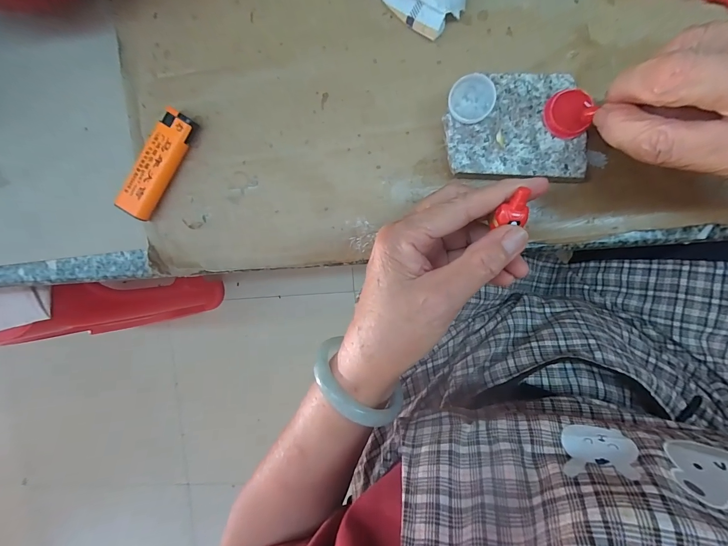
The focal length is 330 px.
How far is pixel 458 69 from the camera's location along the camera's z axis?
0.222 metres

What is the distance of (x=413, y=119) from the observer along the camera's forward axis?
0.746 feet

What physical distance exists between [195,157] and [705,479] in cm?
33.7

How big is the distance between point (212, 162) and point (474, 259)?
194 millimetres

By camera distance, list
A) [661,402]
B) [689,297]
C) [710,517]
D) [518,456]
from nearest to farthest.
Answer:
[710,517], [518,456], [661,402], [689,297]

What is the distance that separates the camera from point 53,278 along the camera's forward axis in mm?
275

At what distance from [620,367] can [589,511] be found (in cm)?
17.6

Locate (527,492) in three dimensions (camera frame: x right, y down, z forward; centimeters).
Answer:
(8.0, 10.7, 16.2)

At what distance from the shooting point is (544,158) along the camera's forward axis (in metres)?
0.204

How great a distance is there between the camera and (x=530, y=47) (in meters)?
0.216

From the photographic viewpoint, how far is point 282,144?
0.778 feet

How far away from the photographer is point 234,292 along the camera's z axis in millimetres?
1066

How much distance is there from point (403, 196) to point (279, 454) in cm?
20.2

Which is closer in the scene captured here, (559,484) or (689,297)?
(559,484)

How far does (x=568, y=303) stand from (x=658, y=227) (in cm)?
13.5

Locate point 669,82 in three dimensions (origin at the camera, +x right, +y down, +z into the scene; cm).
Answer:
(12.5, -7.8, 13.5)

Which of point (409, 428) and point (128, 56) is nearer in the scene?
point (409, 428)

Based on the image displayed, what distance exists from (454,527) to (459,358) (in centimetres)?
16.9

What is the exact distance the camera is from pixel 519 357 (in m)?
0.292

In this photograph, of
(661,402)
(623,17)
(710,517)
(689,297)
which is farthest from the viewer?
(689,297)

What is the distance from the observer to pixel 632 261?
0.353 metres

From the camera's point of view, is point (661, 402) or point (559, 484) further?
point (661, 402)

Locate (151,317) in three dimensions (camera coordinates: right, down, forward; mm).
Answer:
(-580, 121, 904)
